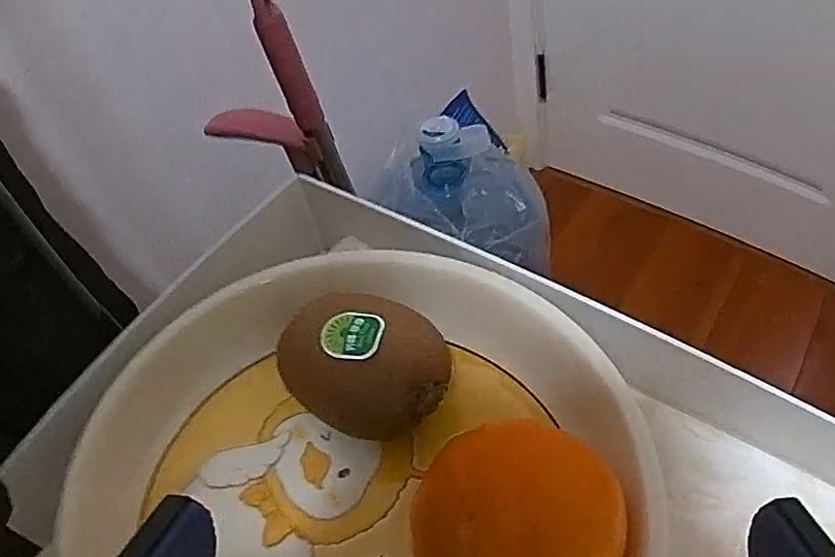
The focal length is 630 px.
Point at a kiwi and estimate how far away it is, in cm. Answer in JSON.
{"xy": [359, 358], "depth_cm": 19.5}
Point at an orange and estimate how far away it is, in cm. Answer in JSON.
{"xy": [519, 512], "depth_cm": 15.1}
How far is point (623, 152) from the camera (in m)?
1.239
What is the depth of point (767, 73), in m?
0.915
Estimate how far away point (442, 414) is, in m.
0.222
